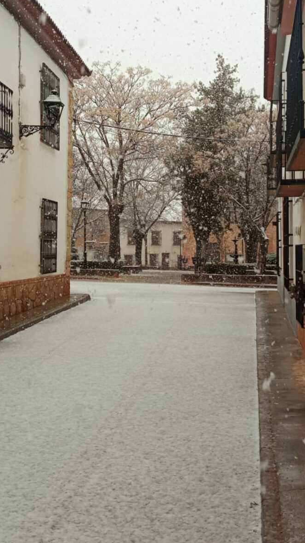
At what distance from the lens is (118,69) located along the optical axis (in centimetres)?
3033

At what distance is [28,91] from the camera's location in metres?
12.7

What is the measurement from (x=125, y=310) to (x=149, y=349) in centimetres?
526

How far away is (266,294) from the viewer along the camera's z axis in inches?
767

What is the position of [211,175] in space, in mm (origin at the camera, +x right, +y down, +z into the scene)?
(2495, -4059, 29087)

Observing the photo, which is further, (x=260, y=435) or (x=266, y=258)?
(x=266, y=258)

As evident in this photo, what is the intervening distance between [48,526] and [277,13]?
296 inches

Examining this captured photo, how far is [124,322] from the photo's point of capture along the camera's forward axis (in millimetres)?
12011

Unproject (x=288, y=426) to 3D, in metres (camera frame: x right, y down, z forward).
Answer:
(0.97, 1.11, 5.03)

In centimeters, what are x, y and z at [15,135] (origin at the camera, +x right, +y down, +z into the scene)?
(-237, -236, 1197)

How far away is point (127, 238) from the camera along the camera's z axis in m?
58.3

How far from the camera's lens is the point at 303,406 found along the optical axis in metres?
5.66

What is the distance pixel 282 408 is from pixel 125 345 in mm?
3971

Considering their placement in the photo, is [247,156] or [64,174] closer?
[64,174]

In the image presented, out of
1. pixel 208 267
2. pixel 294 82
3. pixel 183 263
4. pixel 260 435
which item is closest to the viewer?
pixel 260 435

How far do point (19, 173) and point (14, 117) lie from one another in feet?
3.31

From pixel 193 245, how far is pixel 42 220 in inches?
1556

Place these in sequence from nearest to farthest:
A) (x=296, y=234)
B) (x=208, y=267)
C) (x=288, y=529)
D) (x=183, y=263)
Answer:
(x=288, y=529)
(x=296, y=234)
(x=208, y=267)
(x=183, y=263)

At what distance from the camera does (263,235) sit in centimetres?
2783

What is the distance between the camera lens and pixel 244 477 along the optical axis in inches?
160

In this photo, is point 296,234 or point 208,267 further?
point 208,267

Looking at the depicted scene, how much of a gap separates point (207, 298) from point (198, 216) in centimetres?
1226

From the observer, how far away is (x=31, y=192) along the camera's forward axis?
1312cm
